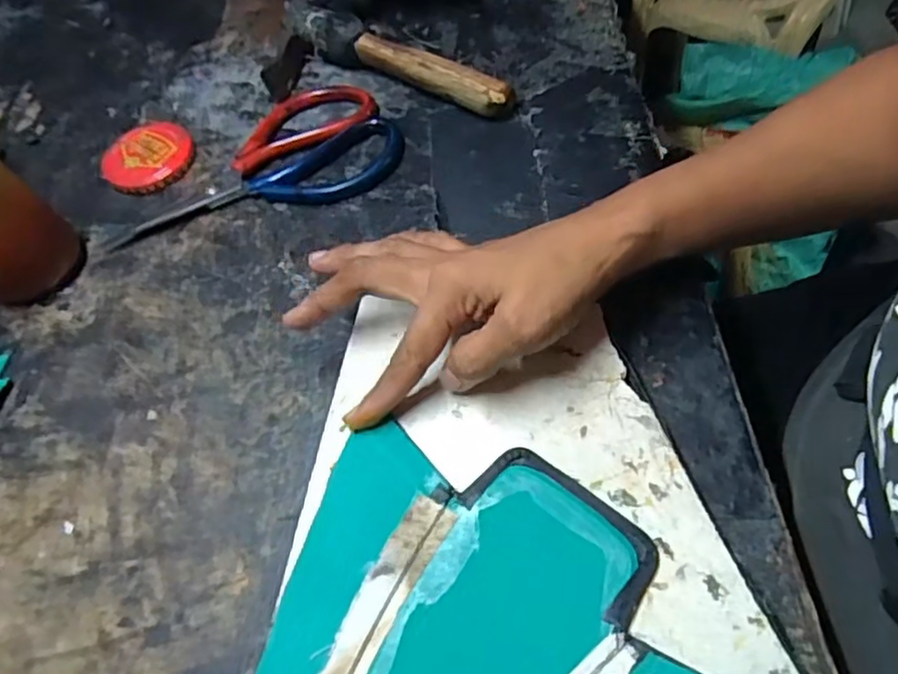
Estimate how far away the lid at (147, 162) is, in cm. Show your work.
Edge pixels: (101, 158), (193, 158)
Physical size ≈ 6.4 cm
Size in pixels = 193 − 101 = 92 px
Focal length ≈ 660 px
Depth = focal length × physical size ÷ size in pixels = 660 × 6.4 ÷ 92 = 45.9 cm
